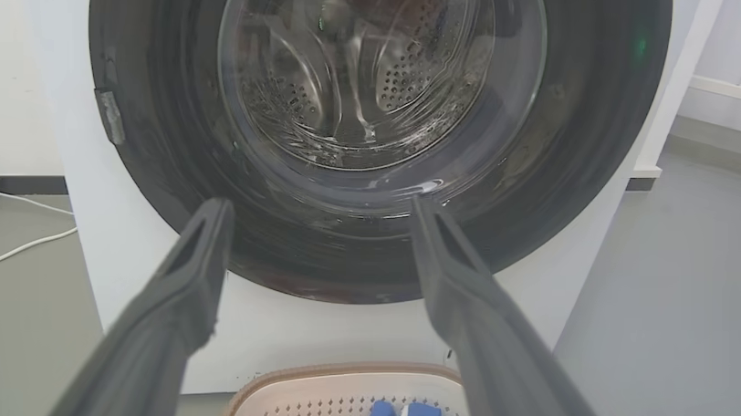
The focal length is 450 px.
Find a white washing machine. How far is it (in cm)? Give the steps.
Location: (346, 37)
Edges: (57, 127), (641, 127)
Span in pixels = 641 - 57 = 584 px
Actual span ~ 55.1 cm
Depth = focal length * actual span / span in pixels = 450 * 55.1 / 584 = 42.5 cm
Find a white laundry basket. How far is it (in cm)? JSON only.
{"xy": [297, 413], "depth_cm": 53.1}
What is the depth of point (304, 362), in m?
0.603
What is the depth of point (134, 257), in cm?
49.2
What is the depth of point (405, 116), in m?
0.492
